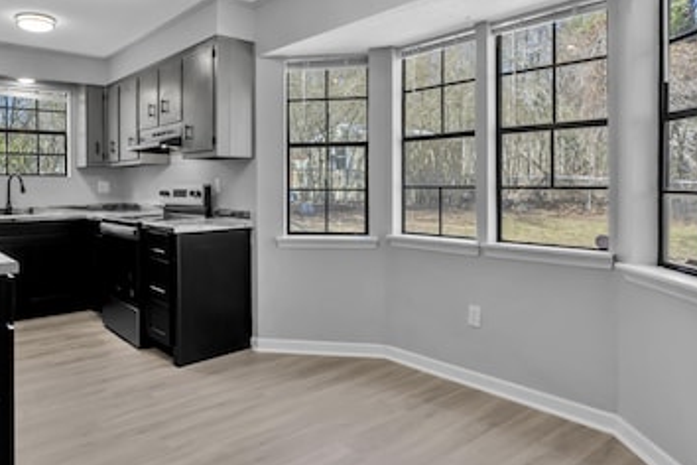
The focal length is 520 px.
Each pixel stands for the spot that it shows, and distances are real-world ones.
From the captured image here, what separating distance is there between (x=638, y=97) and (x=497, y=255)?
1088mm

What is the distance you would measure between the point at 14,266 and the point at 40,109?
13.4 feet

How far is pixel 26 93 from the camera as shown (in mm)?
4811

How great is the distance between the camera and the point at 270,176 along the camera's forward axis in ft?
12.8

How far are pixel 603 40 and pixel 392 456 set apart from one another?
2.34 meters

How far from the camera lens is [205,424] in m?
2.70

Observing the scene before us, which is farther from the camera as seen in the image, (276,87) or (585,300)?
(276,87)

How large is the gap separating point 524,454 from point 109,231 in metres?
3.32

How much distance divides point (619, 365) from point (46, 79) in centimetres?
520

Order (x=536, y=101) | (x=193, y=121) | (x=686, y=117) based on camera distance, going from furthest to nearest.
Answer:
(x=193, y=121), (x=536, y=101), (x=686, y=117)

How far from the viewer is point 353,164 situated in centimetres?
394

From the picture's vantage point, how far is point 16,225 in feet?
14.0

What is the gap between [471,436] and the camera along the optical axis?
112 inches

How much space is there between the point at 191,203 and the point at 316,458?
2.69 metres

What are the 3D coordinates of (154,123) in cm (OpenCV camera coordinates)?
(-174, -97, 434)

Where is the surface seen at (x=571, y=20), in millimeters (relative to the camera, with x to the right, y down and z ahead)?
(1181, -1177, 3066)

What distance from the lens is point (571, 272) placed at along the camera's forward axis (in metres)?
3.08

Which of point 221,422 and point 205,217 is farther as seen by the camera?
point 205,217

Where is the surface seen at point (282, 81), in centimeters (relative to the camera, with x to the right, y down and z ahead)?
(-53, -117, 390)

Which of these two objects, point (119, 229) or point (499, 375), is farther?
point (119, 229)

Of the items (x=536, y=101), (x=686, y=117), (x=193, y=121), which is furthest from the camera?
(x=193, y=121)

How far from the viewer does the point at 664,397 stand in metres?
2.67

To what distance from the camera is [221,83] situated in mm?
3635
